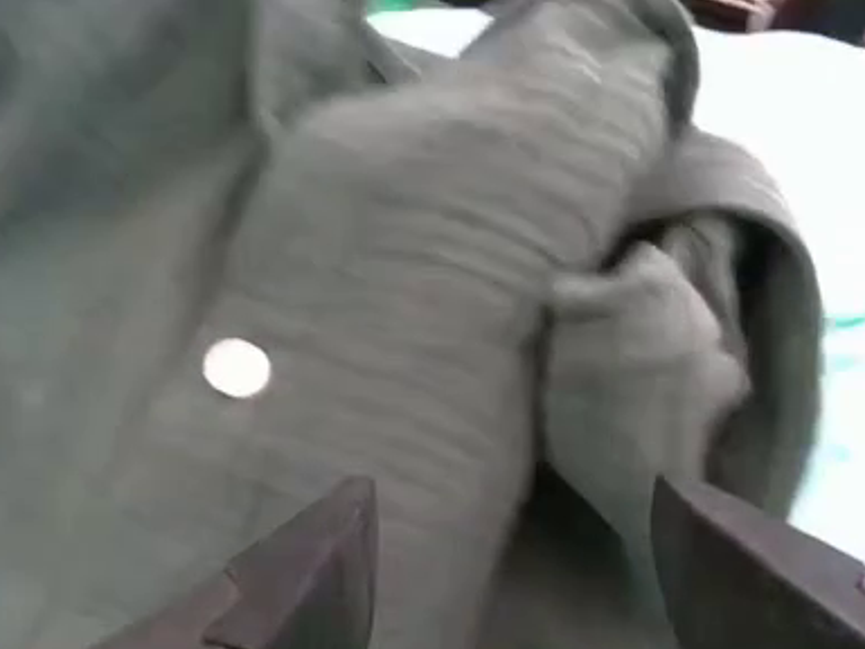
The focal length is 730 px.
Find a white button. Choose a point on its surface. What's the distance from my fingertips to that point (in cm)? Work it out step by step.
Where the fingertips would meet: at (511, 525), depth ≈ 10.9 cm
White button: at (237, 361), depth ≈ 14.8 cm
Ahead = object depth − fingertip depth = 14.8 − 10.9 = 3.9 cm
Right of the fingertips ≈ -5.2 cm
Down from the fingertips ≈ -2.7 cm
Total distance = √(ahead² + right² + down²) = √(3.9² + (-5.2)² + (-2.7)²) = 7.0 cm
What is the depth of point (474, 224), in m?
0.14
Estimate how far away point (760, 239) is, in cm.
15.1
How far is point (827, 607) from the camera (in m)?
0.07
